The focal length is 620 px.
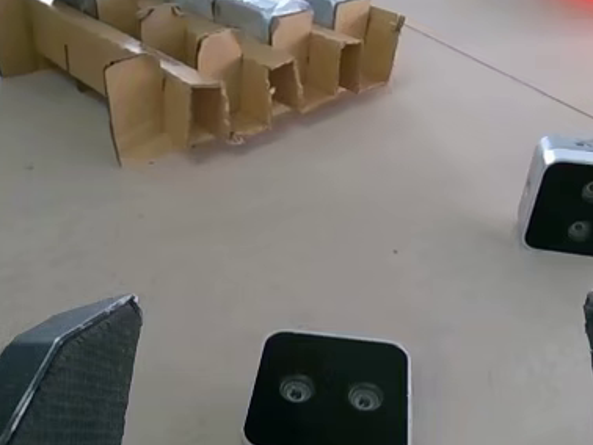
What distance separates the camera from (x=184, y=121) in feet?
0.918

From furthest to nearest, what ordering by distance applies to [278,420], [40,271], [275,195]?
[275,195]
[40,271]
[278,420]

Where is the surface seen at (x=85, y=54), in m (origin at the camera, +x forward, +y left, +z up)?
(0.331, 0.111, 0.088)

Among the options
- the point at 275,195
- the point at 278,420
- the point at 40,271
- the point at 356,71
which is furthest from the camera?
the point at 356,71

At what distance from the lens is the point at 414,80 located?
38.4cm

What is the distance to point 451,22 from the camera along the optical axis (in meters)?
0.473

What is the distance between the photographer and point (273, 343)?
16.6cm

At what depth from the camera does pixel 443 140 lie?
32.3cm

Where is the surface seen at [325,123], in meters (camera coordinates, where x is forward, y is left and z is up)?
(0.333, -0.015, 0.053)

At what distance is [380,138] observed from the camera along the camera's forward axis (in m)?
0.320

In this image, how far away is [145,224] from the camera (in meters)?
0.250

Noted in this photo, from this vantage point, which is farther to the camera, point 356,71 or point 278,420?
point 356,71

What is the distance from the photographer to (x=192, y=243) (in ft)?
0.785

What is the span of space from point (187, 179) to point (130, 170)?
0.028m

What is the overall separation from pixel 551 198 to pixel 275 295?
0.109m

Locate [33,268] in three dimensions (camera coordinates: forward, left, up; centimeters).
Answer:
(22.4, 9.6, -1.7)

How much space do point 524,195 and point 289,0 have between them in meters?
0.163

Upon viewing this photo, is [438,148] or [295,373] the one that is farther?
[438,148]

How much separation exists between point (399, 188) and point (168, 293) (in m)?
0.119

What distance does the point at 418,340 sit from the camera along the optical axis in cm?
19.8

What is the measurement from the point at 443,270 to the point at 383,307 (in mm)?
34

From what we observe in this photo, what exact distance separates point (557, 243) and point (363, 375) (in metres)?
0.121

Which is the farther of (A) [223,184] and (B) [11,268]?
(A) [223,184]
